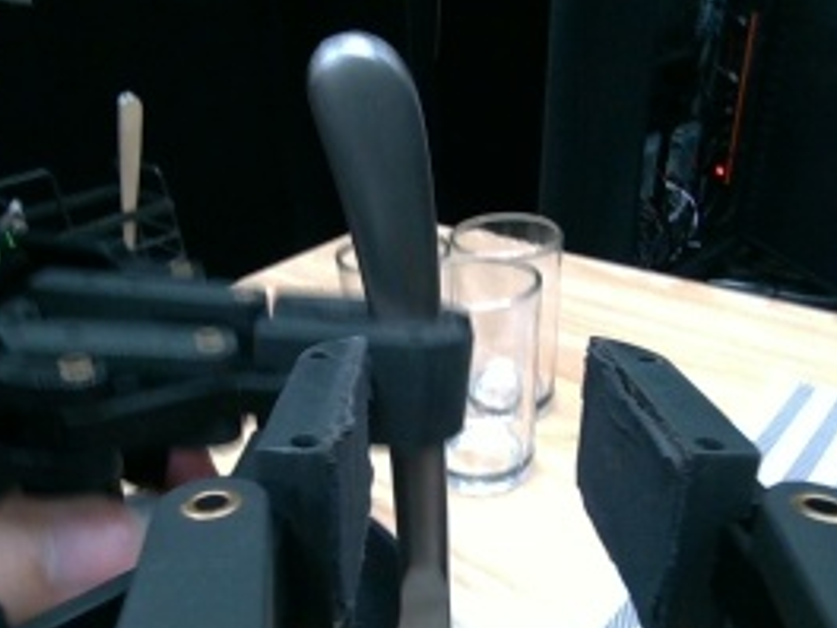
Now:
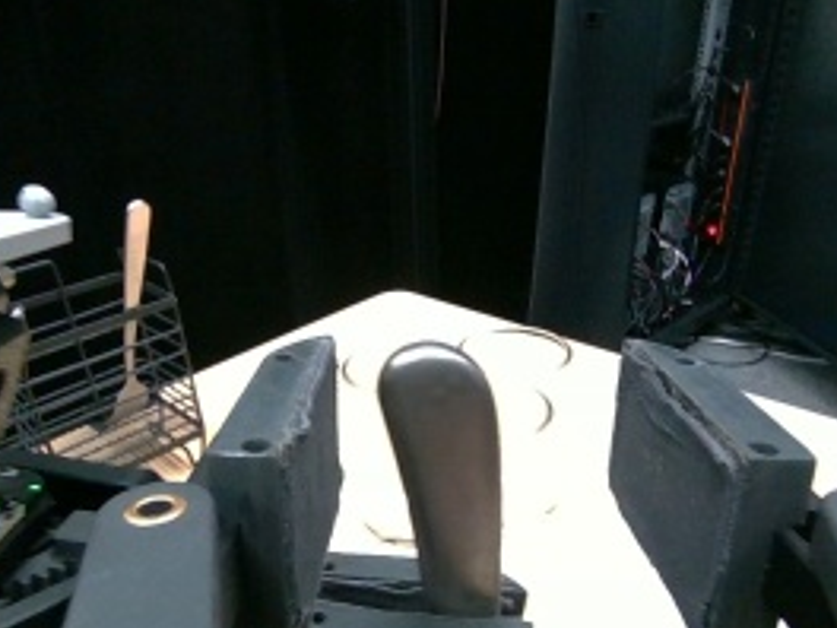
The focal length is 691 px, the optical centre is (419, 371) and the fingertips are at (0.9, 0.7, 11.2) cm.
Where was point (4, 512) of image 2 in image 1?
out of view
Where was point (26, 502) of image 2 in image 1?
[0, 249]
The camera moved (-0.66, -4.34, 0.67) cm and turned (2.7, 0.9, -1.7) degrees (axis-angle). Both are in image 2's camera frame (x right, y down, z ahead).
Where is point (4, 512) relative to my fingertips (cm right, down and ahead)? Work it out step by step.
Same point in image 1: out of view, so can't triangulate
Depth: about 12.9 cm
Right of the camera = (x - centre x) * depth / focal length = (4 - 419) * 12.9 / 691 = -7.7 cm
Down from the camera = (y - centre y) * depth / focal length = (512 - 371) * 12.9 / 691 = 2.6 cm
Offset = (right, down, depth) - fingertips = (-7.7, 2.6, 12.9) - (0.9, 0.7, 11.2) = (-8.6, 1.9, 1.7) cm
Would the fingertips close on that exact spot? no
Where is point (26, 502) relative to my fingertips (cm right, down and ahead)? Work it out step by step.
Same point in image 1: (0, 249)
Lens distortion: small
With the camera's turn undone = (0, 249) rotated by (-2.7, -0.9, 1.7) degrees = (-8, 269)
Shift in y = 269 - 502 = -233 px
Pixels from centre = 269 - 371 = -102 px
Depth = (focal length * move down - pixels from centre * move ahead) / shift = (691 * (-4.34) - (-102) * 0.67) / (-233) = (-2998.94 - (-68.34)) / (-233) = -2930.6 / (-233) = 12.6 cm
Right of the camera = (x - centre x) * depth / focal length = (26 - 419) * 12.6 / 691 = -7.2 cm
Down from the camera = (y - centre y) * depth / focal length = (502 - 371) * 12.6 / 691 = 2.4 cm
Offset = (right, down, depth) - fingertips = (-7.2, 2.4, 12.6) - (0.9, 0.7, 11.2) = (-8.1, 1.7, 1.4) cm
Would the fingertips close on that exact spot? no
